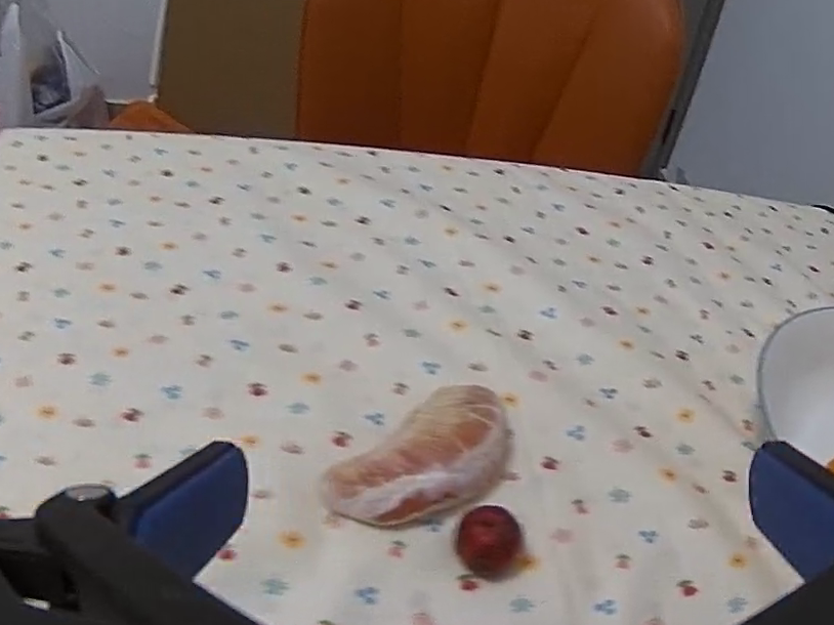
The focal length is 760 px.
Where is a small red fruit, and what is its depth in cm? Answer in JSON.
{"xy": [489, 539], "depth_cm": 26.1}
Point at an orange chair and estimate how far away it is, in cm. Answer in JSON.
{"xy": [492, 14], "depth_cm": 97.6}
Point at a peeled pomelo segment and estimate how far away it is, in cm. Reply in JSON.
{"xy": [425, 470], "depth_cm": 28.0}
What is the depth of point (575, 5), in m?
0.948
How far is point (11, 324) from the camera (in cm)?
30.6
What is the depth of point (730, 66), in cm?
185.8
